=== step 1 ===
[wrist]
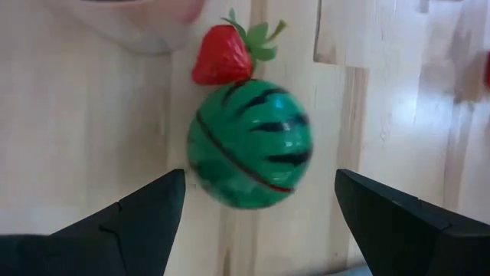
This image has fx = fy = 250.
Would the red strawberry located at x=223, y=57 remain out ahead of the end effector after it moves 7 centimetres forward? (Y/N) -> N
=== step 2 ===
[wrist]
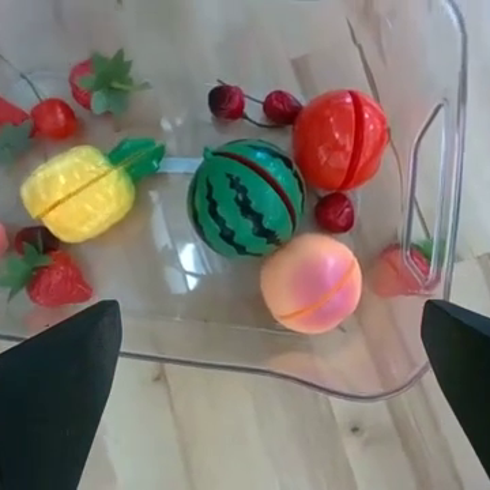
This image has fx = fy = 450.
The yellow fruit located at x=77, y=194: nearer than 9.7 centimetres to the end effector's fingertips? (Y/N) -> N
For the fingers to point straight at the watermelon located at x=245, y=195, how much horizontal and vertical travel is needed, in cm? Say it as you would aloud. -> left one centimetre and up zero centimetres
